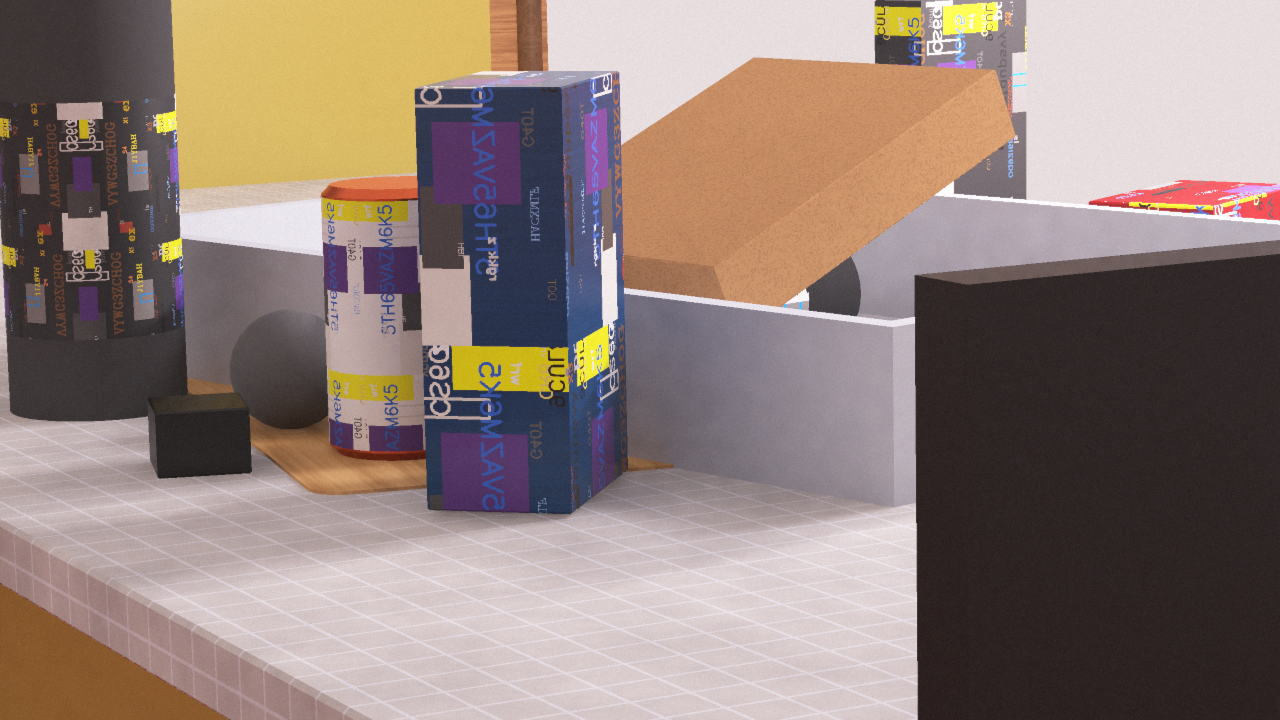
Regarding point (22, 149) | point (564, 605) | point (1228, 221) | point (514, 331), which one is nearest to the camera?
point (564, 605)

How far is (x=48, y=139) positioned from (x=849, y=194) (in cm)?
38.6

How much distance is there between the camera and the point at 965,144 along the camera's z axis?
156.2 cm

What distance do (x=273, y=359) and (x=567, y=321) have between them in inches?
9.45

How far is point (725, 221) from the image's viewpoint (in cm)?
151.0

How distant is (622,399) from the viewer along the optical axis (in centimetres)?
139.7

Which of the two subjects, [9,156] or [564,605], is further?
[9,156]

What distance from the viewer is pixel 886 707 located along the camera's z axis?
3.340 feet

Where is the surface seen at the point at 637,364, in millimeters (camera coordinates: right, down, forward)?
(-1, 2, 1431)

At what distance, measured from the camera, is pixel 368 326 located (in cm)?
143.3

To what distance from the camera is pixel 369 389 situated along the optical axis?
4.715 ft

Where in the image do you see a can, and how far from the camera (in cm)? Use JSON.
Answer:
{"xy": [373, 318], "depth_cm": 143.1}

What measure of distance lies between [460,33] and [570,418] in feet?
4.962

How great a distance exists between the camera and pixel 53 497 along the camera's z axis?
1.384 metres

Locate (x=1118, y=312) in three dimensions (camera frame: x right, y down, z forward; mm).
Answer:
(104, -10, 704)

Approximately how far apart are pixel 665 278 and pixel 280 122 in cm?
127.0

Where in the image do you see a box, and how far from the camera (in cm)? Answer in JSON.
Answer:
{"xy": [521, 289], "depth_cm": 130.8}

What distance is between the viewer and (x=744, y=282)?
1.478m

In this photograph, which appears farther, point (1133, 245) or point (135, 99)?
point (1133, 245)
